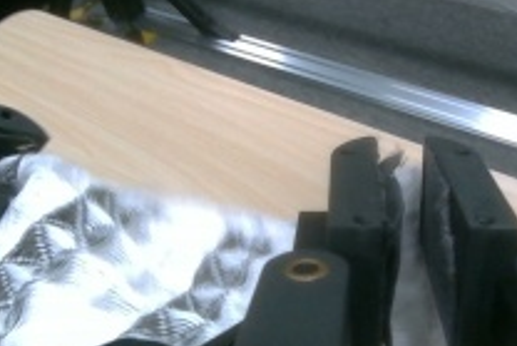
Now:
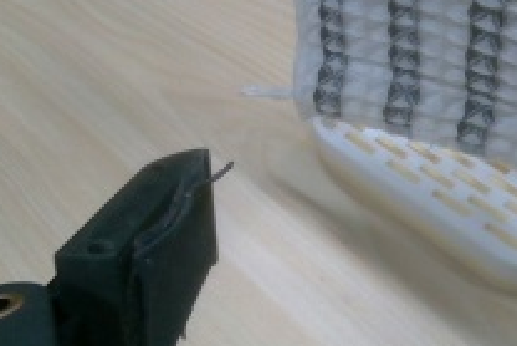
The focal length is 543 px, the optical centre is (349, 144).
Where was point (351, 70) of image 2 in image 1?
out of view
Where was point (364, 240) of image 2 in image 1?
out of view
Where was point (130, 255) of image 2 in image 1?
on the gripper
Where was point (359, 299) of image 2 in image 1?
out of view
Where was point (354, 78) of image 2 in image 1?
out of view
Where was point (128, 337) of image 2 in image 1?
on the gripper
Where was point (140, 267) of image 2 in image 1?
on the gripper
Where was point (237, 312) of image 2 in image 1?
out of view
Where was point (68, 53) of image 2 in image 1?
out of view
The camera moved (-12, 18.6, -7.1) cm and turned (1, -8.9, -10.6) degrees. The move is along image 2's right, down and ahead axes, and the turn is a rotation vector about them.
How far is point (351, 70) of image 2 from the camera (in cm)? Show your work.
Match in image 1: out of view, so can't triangulate
Depth ≈ 24.0 cm
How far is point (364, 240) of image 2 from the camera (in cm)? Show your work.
Match in image 1: out of view, so can't triangulate
Depth ≈ 27.7 cm
